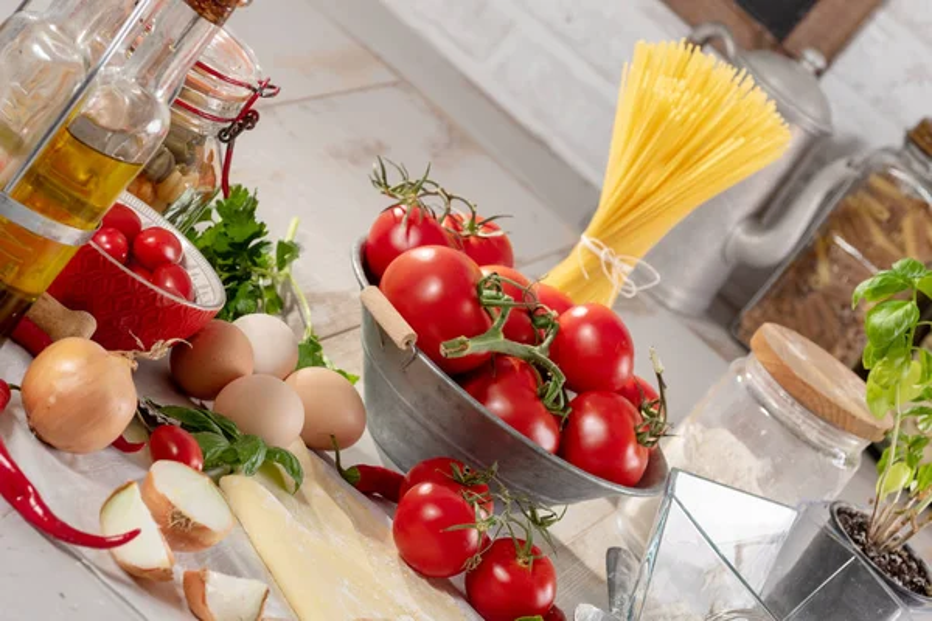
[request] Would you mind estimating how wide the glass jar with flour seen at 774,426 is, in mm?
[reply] 118 mm.
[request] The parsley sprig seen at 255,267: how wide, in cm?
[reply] 8.1 cm.
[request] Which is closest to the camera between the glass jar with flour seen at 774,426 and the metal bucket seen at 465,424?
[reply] The metal bucket.
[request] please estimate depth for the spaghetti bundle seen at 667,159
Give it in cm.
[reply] 150.8 cm.
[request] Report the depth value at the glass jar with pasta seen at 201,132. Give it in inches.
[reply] 47.5 in.
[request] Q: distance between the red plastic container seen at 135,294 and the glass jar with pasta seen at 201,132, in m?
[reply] 0.148 m.
